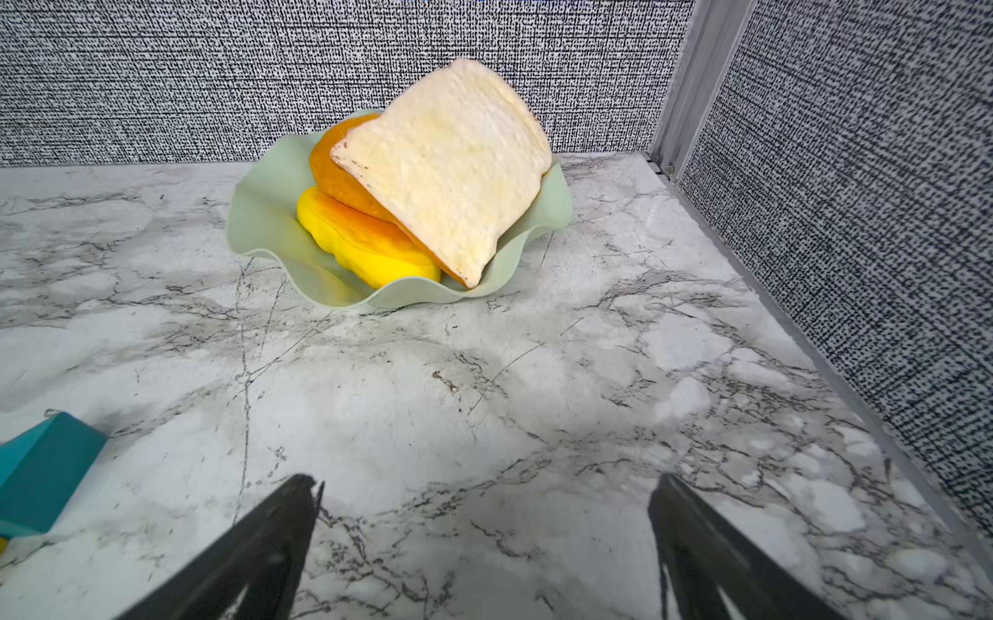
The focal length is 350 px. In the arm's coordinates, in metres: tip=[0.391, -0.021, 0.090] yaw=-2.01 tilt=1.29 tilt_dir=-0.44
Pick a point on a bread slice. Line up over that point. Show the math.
Bread slice: at (451, 161)
Going straight down, the gripper lands at: (485, 571)
Offset right in the image ≈ -0.022 m
Offset up in the image ≈ 0.169 m
Image right, in the arm's axes = (cos(yaw), sin(yaw)) = (cos(-2.01), sin(-2.01)) = (-0.425, -0.905)
Image up, in the arm's axes = (-sin(yaw), cos(yaw)) = (0.905, -0.425)
Move = offset right × image right + offset up × image up = -0.022 × (-0.425, -0.905) + 0.169 × (0.905, -0.425) = (0.162, -0.052) m
Goal = tip + move = (0.391, -0.021) + (0.162, -0.052) = (0.553, -0.073) m
Distance to move = √(0.162² + (-0.052)²) = 0.170 m
Lined up before the move (within 0.02 m)? 0.170 ≥ 0.02, so no
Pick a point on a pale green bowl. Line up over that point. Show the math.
Pale green bowl: at (257, 215)
Going straight down, the gripper lands at: (485, 571)
Offset right in the image ≈ -0.145 m
Offset up in the image ≈ 0.160 m
Image right, in the arm's axes = (cos(yaw), sin(yaw)) = (cos(-2.01), sin(-2.01)) = (-0.425, -0.905)
Image up, in the arm's axes = (-sin(yaw), cos(yaw)) = (0.905, -0.425)
Move = offset right × image right + offset up × image up = -0.145 × (-0.425, -0.905) + 0.160 × (0.905, -0.425) = (0.206, 0.063) m
Goal = tip + move = (0.391, -0.021) + (0.206, 0.063) = (0.597, 0.042) m
Distance to move = √(0.206² + 0.063²) = 0.215 m
Lined up before the move (within 0.02 m)? 0.215 ≥ 0.02, so no
